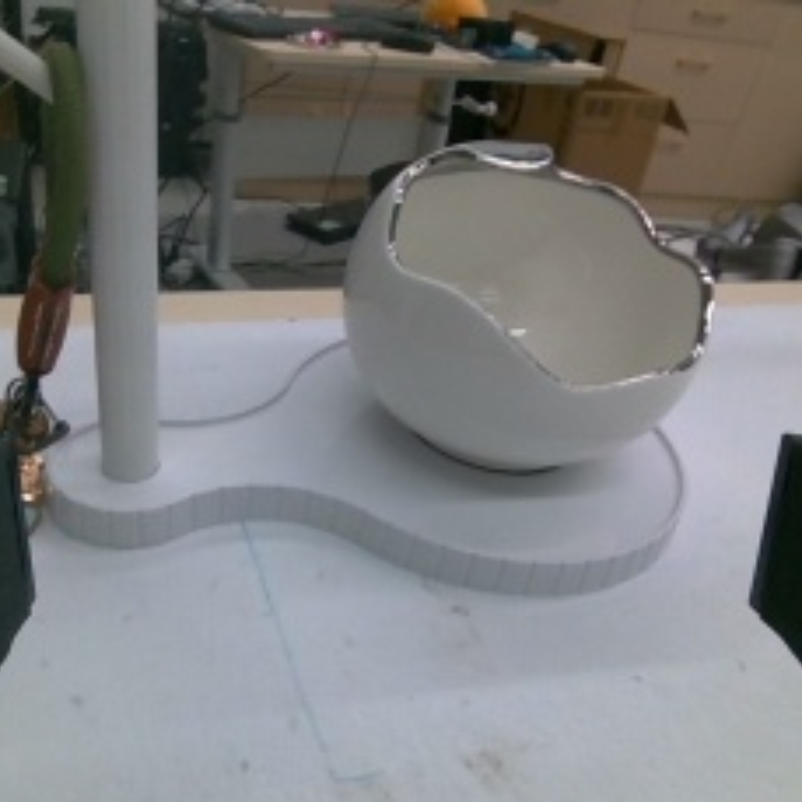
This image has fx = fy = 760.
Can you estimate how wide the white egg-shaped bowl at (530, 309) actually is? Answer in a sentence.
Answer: From the image, the width of the white egg-shaped bowl at (530, 309) is estimated at 0.125 meters.
